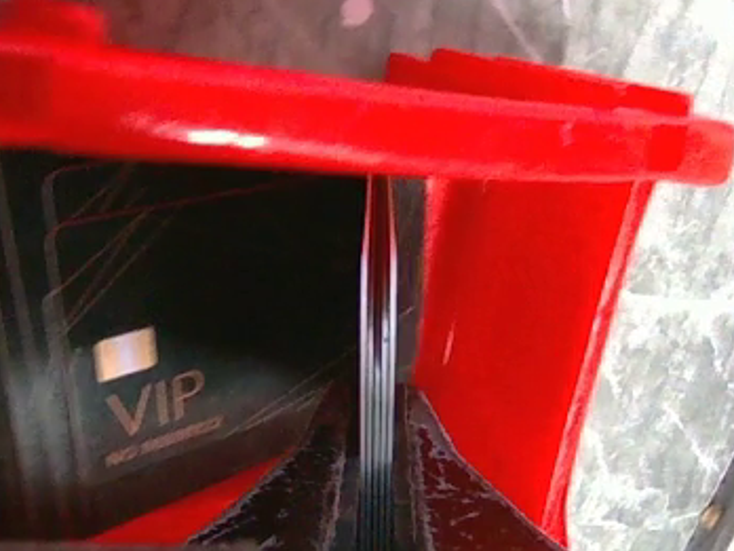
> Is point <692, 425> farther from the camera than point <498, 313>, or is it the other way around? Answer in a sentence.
Comparing how far point <692, 425> and point <498, 313> are from the camera, the farther is point <692, 425>.
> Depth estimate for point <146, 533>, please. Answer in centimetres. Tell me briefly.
The scene depth at point <146, 533> is 17.1 cm.
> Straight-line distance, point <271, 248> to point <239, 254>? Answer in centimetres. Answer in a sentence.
In the real scene, point <271, 248> and point <239, 254> are separated by 0.7 cm, point to point.
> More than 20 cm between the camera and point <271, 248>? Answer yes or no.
No.
